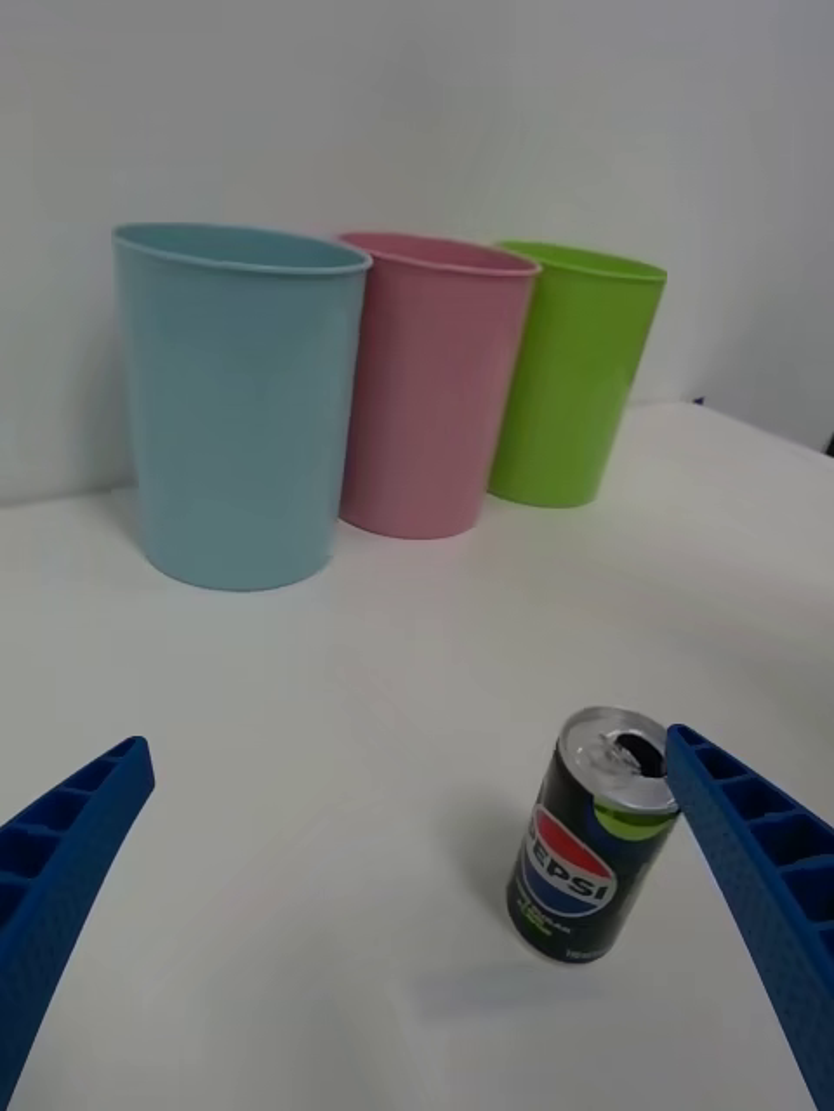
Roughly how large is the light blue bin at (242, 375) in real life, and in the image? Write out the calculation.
Actual size ~ 26.4 cm
Edges: (199, 584), (244, 227)
Apparent size = sqrt((244 - 199)**2 + (584 - 227)**2) = 360 px
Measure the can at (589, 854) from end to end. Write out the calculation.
Actual size ~ 11.3 cm
Edges: (553, 959), (639, 714)
Apparent size = sqrt((639 - 553)**2 + (959 - 714)**2) = 260 px
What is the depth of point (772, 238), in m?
0.976
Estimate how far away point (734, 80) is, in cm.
77.0
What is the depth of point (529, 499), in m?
0.674
